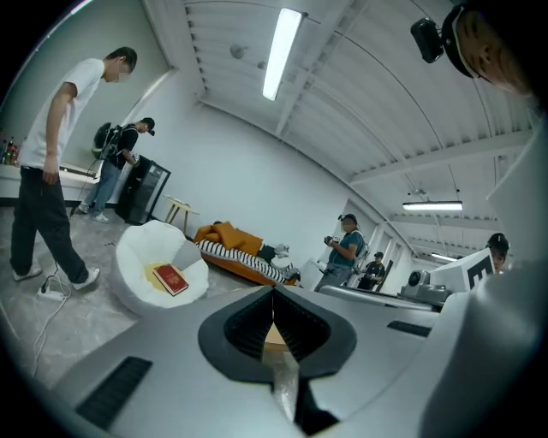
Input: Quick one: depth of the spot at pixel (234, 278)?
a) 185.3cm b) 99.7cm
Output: a) 185.3cm
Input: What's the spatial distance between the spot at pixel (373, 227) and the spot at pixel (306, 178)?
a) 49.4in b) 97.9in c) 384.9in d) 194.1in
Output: b) 97.9in
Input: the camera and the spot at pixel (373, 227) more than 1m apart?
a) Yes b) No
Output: a) Yes
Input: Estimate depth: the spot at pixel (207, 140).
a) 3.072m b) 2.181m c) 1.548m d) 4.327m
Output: b) 2.181m
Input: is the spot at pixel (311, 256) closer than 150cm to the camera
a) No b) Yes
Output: a) No
